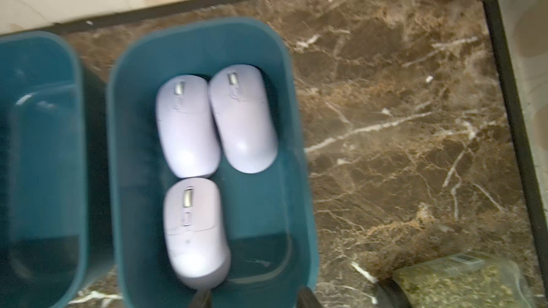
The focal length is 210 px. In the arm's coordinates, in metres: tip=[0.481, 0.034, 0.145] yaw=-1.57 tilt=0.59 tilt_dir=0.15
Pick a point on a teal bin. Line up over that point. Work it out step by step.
Teal bin: at (263, 216)
Spot straight below the gripper: (265, 247)
Offset right in the image ≈ -0.003 m
Offset up in the image ≈ 0.030 m
Image right, in the arm's axes = (cos(yaw), sin(yaw)) = (cos(-1.57), sin(-1.57)) = (0.001, -1.000)
Image up, in the arm's axes = (-sin(yaw), cos(yaw)) = (1.000, 0.001)
Move = offset right · image right + offset up · image up = -0.003 · (0.001, -1.000) + 0.030 · (1.000, 0.001) = (0.030, 0.003) m
Target = tip + move = (0.481, 0.034) + (0.030, 0.003) = (0.511, 0.037) m
Distance to move = √(0.030² + 0.003²) = 0.030 m
Lined up before moving (within 0.02 m)? 0.030 ≥ 0.02, so no
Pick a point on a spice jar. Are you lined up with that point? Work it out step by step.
Spice jar: at (462, 292)
Spot straight below the gripper: (265, 247)
Offset right in the image ≈ 0.168 m
Offset up in the image ≈ -0.026 m
Image right, in the arm's axes = (cos(yaw), sin(yaw)) = (cos(-1.57), sin(-1.57)) = (0.001, -1.000)
Image up, in the arm's axes = (-sin(yaw), cos(yaw)) = (1.000, 0.001)
Move = offset right · image right + offset up · image up = 0.168 · (0.001, -1.000) + (-0.026) · (1.000, 0.001) = (-0.026, -0.168) m
Target = tip + move = (0.481, 0.034) + (-0.026, -0.168) = (0.455, -0.134) m
Distance to move = √((-0.026)² + (-0.168)²) = 0.170 m
Lined up (within 0.02 m)? 0.170 ≥ 0.02, so no
